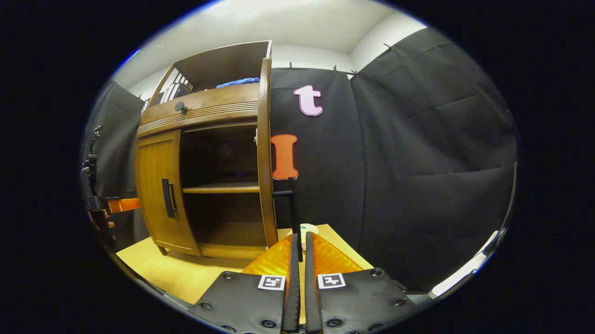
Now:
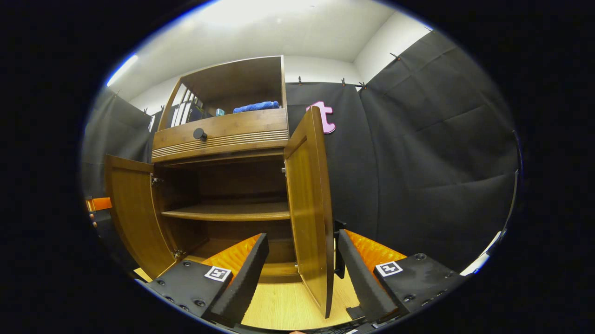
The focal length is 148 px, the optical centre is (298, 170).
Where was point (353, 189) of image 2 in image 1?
[338, 174]
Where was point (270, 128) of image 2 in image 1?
[246, 99]
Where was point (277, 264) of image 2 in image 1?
[251, 247]
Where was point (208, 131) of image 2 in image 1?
[188, 105]
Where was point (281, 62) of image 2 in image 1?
[268, 46]
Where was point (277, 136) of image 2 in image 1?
[252, 107]
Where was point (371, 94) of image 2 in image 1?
[362, 81]
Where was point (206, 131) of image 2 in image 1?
[186, 104]
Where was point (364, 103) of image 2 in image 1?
[355, 90]
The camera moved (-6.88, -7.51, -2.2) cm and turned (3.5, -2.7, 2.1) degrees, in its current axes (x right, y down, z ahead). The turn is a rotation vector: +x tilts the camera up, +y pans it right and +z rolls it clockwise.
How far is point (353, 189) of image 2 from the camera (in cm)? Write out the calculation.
Match in image 1: (338, 174)
Lens distortion: small
Corrected for the turn = (338, 174) rotated by (-3.5, 2.7, -2.1) degrees = (346, 182)
Shift in x = 346 - 353 = -7 px, too small to triangulate
Estimated depth: about 101.8 cm
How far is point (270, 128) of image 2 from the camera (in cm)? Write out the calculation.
Match in image 1: (246, 99)
Lens distortion: too large to triangulate
Estimated depth: about 46.1 cm
